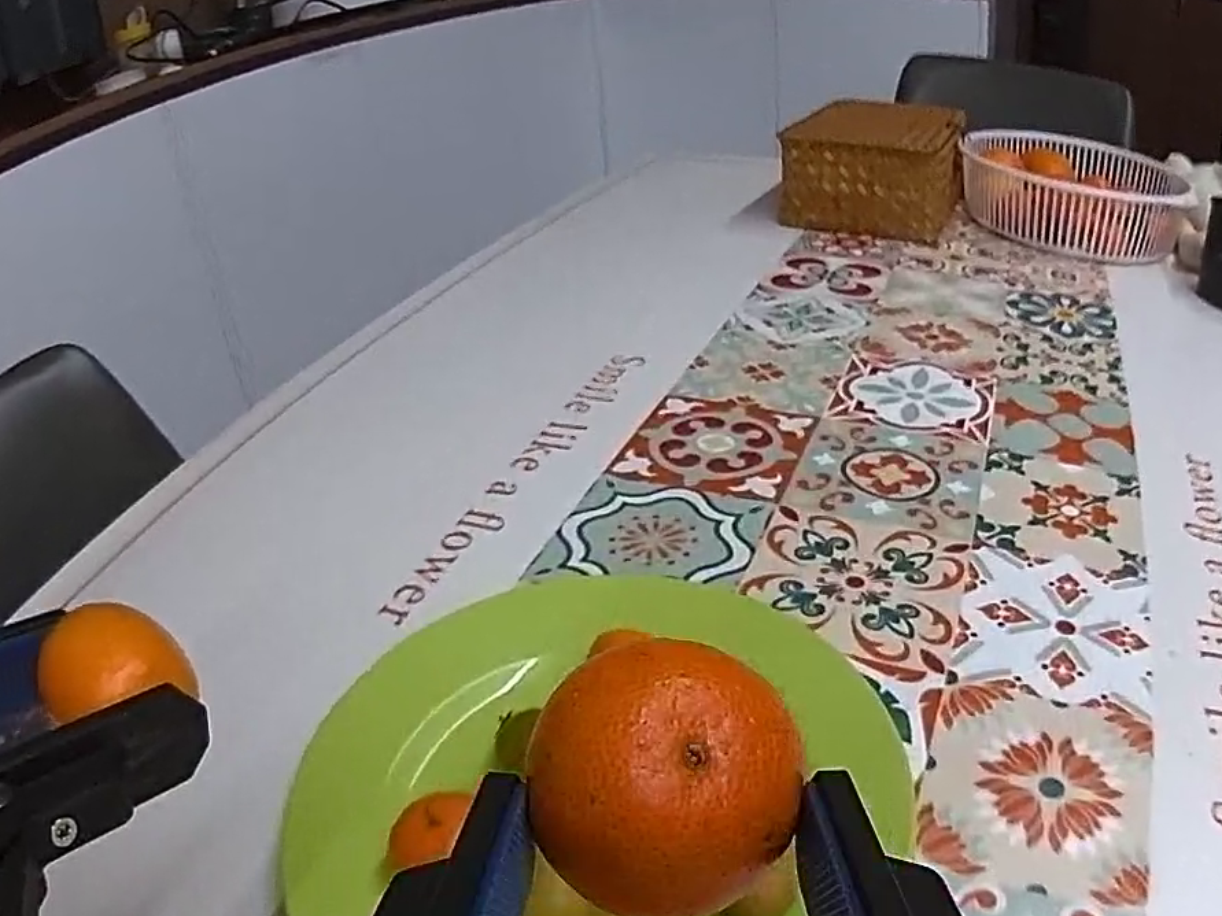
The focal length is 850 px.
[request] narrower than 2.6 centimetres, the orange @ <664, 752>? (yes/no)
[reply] no
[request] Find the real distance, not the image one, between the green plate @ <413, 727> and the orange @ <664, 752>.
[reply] 229 millimetres
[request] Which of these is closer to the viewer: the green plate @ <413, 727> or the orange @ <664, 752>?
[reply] the orange
